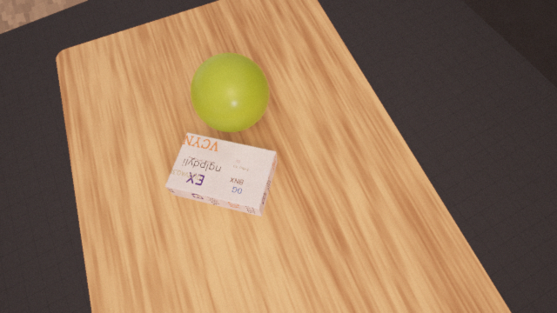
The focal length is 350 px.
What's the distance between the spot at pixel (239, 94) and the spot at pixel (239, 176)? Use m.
0.06 metres
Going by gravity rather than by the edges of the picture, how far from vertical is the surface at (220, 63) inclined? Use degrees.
80°
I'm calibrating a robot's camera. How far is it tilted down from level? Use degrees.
65°
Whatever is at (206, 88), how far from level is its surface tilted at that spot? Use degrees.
35°
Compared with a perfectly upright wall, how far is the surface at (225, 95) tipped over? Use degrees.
53°
